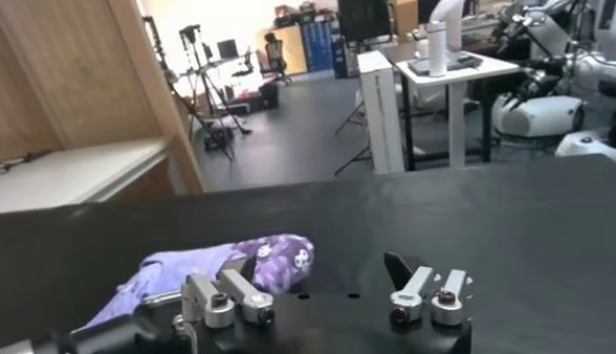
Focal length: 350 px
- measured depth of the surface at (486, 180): 58.0 centimeters.
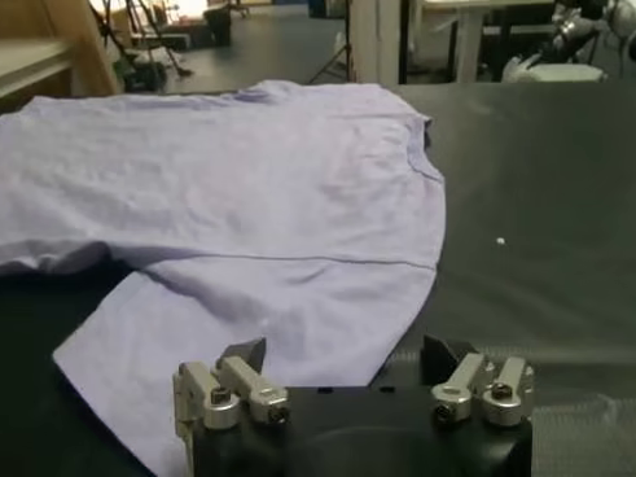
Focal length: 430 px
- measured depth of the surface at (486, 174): 39.2 centimeters.
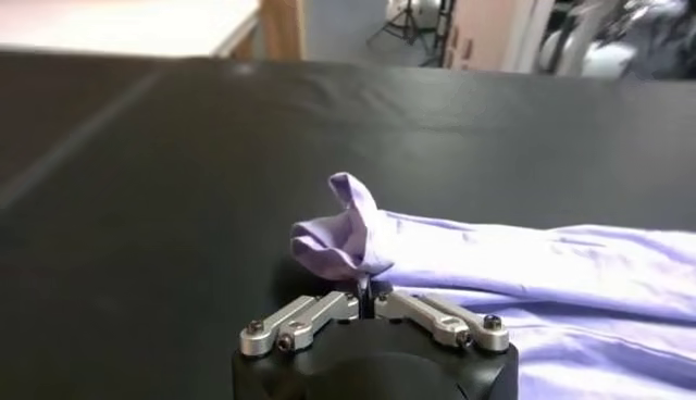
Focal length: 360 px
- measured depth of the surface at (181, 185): 34.1 centimeters.
